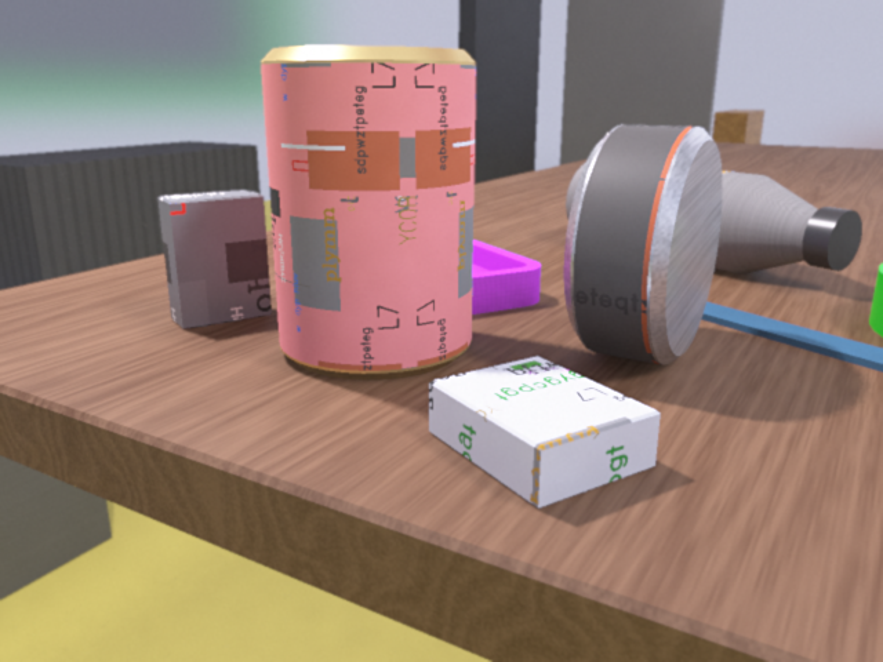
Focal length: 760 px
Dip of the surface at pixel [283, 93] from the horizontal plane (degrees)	90°
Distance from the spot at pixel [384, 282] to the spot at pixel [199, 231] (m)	0.10 m
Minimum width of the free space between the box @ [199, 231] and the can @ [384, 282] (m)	0.03 m
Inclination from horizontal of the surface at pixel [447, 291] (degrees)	90°
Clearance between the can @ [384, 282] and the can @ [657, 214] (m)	0.04 m
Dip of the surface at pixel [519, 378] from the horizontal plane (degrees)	0°
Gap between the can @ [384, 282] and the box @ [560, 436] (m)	0.04 m
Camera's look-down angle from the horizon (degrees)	18°
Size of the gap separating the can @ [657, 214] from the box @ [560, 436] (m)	0.03 m
